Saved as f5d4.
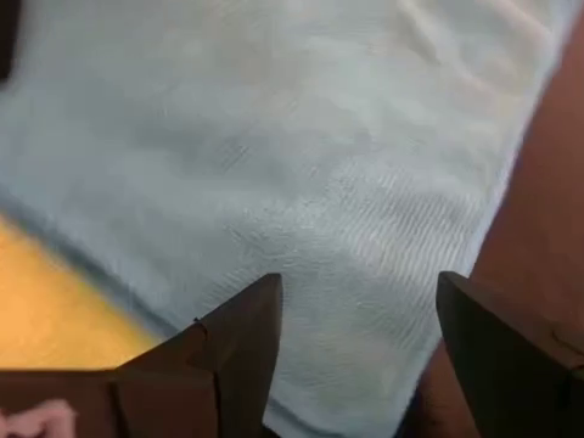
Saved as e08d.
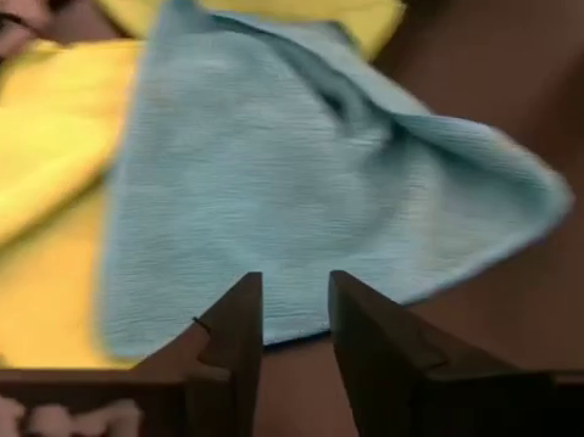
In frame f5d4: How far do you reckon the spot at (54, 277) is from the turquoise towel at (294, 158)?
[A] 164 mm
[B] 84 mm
[B] 84 mm
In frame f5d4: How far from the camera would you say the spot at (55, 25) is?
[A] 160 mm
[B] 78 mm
[A] 160 mm
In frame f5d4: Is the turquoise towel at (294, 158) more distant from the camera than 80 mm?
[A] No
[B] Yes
[B] Yes
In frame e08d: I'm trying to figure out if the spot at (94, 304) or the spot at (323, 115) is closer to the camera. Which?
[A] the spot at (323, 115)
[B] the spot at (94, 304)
[B] the spot at (94, 304)
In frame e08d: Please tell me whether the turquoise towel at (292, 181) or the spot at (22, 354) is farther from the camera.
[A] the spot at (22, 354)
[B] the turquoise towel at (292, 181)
[B] the turquoise towel at (292, 181)
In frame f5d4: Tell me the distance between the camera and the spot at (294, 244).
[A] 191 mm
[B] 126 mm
[B] 126 mm
